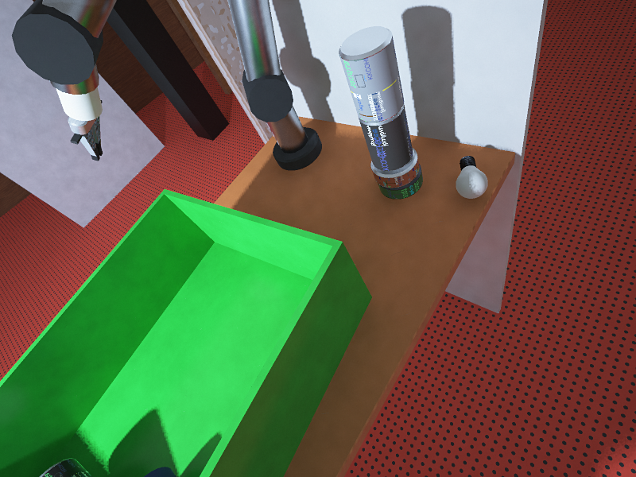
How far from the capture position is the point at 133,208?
239.7 cm

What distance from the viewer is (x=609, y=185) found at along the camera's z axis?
4.349ft

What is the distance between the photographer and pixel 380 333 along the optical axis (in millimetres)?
535

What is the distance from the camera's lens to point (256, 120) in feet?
5.805

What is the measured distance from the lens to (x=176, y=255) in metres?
0.704

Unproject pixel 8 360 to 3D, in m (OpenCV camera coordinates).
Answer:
(-1.758, 0.693, 1.971)

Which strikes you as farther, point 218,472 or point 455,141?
point 455,141

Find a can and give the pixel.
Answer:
[389,141]

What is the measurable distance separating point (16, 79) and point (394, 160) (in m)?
2.423

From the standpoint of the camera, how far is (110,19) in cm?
194.4

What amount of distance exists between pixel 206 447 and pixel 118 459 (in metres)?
0.168

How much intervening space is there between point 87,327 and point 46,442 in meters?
0.204

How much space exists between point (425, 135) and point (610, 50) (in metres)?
1.697

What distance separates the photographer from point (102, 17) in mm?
488

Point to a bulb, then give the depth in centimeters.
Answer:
(471, 179), 57.7 centimeters

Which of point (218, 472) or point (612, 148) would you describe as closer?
point (218, 472)

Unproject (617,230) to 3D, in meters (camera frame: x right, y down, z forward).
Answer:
(1.058, -0.030, 1.227)

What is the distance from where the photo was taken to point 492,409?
1.065 m

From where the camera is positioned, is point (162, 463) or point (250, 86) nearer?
point (162, 463)
